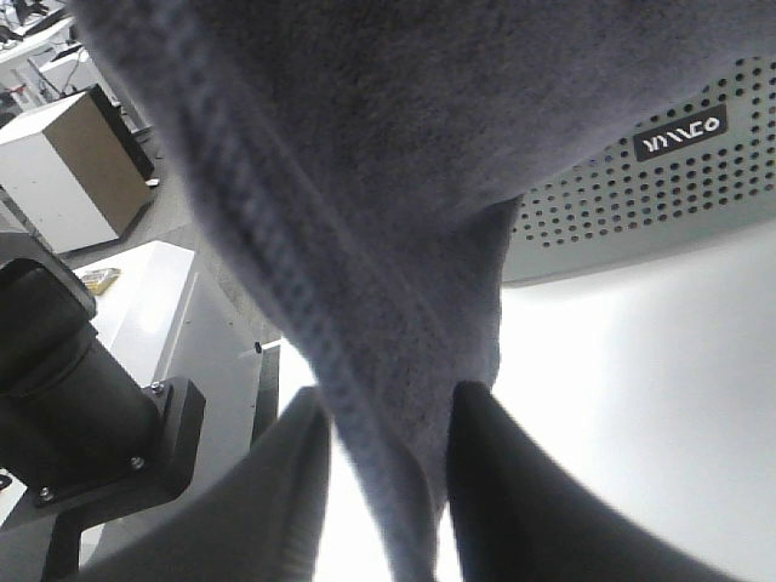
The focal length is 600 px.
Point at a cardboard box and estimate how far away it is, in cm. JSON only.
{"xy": [73, 169], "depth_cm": 241.2}
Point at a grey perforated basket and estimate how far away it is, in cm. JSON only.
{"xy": [656, 205], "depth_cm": 42.5}
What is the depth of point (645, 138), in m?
0.392
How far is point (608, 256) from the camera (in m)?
0.454
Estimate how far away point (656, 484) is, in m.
0.321
